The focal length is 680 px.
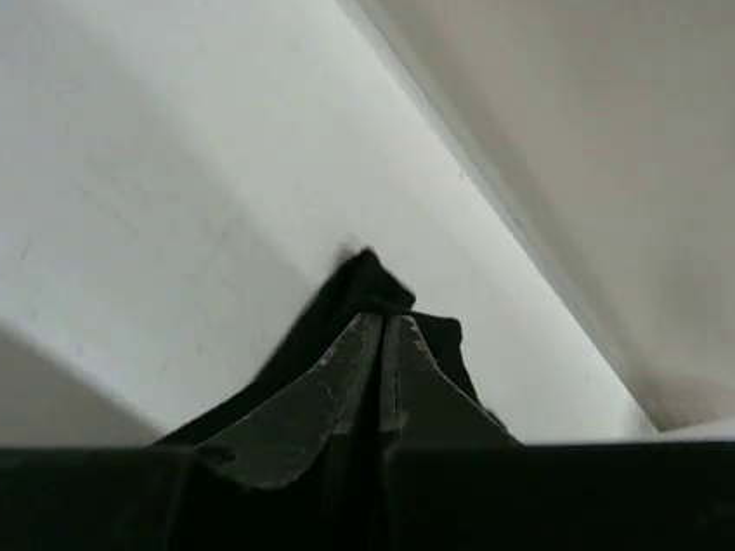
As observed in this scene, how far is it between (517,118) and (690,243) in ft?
0.565

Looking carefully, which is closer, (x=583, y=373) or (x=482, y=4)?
(x=482, y=4)

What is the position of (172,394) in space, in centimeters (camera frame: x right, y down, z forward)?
(-8.9, 5.4, 31.7)

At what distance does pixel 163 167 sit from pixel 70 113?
0.047 metres

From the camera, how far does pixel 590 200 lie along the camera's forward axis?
517mm

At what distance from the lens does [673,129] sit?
1.399 ft

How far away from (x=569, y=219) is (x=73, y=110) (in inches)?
15.28

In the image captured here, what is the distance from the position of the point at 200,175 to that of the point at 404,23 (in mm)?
192

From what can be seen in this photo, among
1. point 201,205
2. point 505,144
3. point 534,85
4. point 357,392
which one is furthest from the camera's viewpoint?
point 505,144

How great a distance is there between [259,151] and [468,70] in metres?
0.173

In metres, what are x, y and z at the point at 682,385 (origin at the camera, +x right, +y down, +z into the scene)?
(0.334, 0.117, 0.702)

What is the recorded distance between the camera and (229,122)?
1.157ft

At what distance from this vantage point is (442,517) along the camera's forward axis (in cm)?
3.2

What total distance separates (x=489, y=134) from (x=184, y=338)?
0.932ft

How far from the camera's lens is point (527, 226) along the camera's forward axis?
1.852ft

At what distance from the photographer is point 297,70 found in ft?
1.280

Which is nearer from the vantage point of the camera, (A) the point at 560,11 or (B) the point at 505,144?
(A) the point at 560,11

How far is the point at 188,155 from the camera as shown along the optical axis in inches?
13.09

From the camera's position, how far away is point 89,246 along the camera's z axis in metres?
0.294

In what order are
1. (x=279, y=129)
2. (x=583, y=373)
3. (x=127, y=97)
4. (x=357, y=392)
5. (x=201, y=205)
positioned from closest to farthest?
(x=357, y=392) → (x=127, y=97) → (x=201, y=205) → (x=279, y=129) → (x=583, y=373)

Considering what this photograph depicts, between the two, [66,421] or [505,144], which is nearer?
[66,421]

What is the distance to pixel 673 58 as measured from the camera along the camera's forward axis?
38.3 centimetres

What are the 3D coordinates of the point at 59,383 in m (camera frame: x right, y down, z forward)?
(-0.125, 0.044, 0.281)
